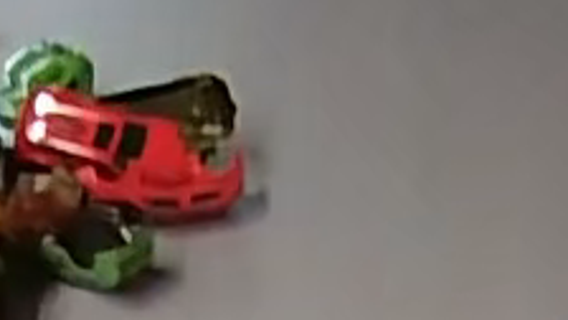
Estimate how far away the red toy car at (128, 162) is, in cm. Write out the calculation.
Edge pixels: (16, 118), (241, 198)
Real size ≈ 8.5 cm
Size in pixels = √((241 - 16)² + (198 - 118)²) = 239 px
Focal length ≈ 1420 px
Distance = focal length · real size / size in pixels = 1420 · 8.5 / 239 = 50.5 cm
